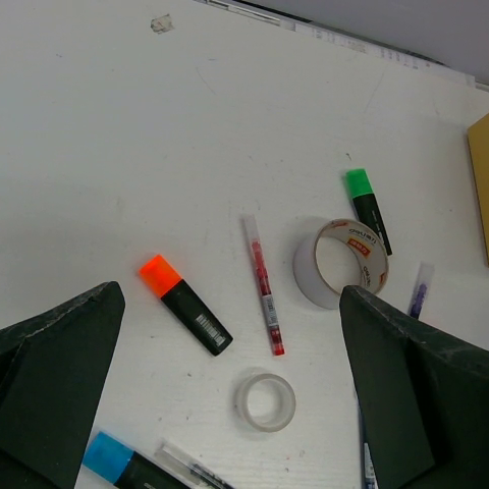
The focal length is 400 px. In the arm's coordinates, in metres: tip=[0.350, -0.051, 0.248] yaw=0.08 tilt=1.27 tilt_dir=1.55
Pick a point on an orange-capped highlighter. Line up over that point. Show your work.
Orange-capped highlighter: pixel (160, 275)
Spot straight below the gripper: (158, 355)
Gap right in the image ~ -0.006 m
Gap up in the image ~ 0.068 m
Image right, in the arm's axes = (cos(yaw), sin(yaw)) = (cos(0.08), sin(0.08)) = (0.997, 0.080)
Image up, in the arm's axes = (-sin(yaw), cos(yaw)) = (-0.080, 0.997)
Move = gap right * image right + gap up * image up = -0.006 * (0.997, 0.080) + 0.068 * (-0.080, 0.997) = (-0.011, 0.067) m
Goal = tip + move = (0.350, -0.051) + (-0.011, 0.067) = (0.339, 0.016) m
Length of the move = sqrt((-0.011)**2 + 0.067**2) = 0.068 m
Lined up before the move (within 0.02 m)? 0.068 >= 0.02, so no
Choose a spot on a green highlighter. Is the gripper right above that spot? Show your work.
Green highlighter: pixel (364, 198)
Spot straight below the gripper: (158, 355)
Gap right in the image ~ 0.211 m
Gap up in the image ~ 0.177 m
Image right, in the arm's axes = (cos(yaw), sin(yaw)) = (cos(0.08), sin(0.08)) = (0.997, 0.080)
Image up, in the arm's axes = (-sin(yaw), cos(yaw)) = (-0.080, 0.997)
Move = gap right * image right + gap up * image up = 0.211 * (0.997, 0.080) + 0.177 * (-0.080, 0.997) = (0.196, 0.193) m
Goal = tip + move = (0.350, -0.051) + (0.196, 0.193) = (0.546, 0.142) m
Length of the move = sqrt(0.196**2 + 0.193**2) = 0.275 m
Lined up (within 0.02 m)? 0.275 >= 0.02, so no
